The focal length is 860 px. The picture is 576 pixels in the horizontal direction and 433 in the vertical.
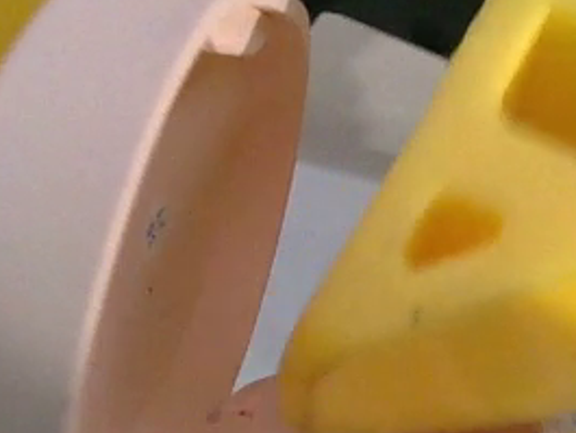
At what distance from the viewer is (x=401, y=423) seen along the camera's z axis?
2.31 inches

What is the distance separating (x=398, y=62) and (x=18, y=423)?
65.0 cm

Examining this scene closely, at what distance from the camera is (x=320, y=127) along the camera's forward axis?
0.73 metres

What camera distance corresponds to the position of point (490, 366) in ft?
0.18

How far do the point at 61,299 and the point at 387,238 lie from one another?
0.02 meters

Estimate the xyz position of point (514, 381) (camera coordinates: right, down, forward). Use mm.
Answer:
(16, 11, 57)

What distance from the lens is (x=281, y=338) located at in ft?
1.66

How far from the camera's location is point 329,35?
68.5 centimetres

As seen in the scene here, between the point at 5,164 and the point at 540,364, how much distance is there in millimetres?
37

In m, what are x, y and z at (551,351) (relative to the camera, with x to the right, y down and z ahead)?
(0.018, 0.009, 0.055)

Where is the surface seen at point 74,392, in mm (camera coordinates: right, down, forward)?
(-13, 11, 55)

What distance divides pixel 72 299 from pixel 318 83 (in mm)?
668

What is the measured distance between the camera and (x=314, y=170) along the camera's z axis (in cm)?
66.0

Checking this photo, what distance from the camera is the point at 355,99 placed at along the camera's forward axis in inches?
27.94

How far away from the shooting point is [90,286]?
5.4 cm

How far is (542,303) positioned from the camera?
52 millimetres

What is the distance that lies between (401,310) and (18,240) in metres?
0.02
